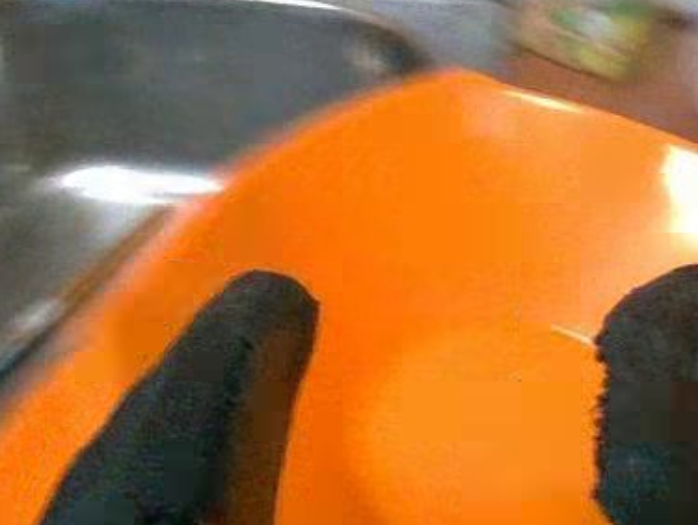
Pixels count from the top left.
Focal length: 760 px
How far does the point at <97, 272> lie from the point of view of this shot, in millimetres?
509
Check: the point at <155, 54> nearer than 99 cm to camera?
yes
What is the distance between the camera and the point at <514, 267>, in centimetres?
23
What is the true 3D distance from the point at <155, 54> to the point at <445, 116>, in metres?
0.33
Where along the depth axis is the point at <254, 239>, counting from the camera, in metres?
0.20
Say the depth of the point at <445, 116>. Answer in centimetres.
24
